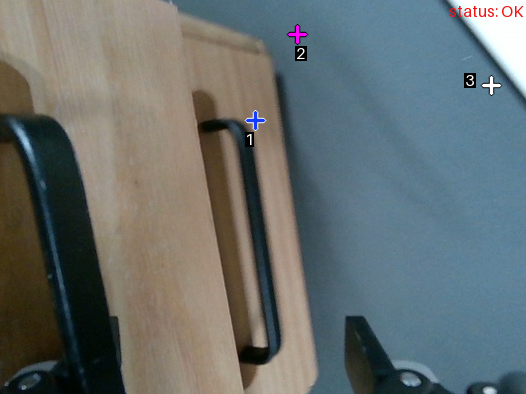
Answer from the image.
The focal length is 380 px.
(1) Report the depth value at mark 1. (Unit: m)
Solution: 0.307
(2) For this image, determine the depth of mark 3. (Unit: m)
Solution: 0.280
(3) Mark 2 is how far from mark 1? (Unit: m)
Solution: 0.101
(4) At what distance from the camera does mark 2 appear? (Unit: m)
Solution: 0.345
